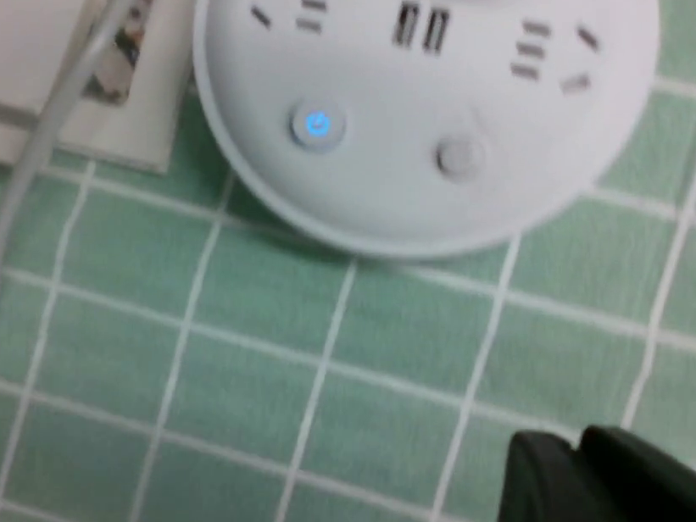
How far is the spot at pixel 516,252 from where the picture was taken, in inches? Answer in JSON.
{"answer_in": 10.1}
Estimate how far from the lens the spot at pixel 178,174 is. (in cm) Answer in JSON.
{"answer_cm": 25.8}
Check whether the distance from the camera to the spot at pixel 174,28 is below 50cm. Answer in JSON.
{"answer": true}
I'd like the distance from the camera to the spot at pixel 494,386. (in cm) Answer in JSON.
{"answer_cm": 25.6}
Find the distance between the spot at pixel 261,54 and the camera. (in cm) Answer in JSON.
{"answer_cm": 22.9}
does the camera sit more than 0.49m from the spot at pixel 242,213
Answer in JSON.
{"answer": false}
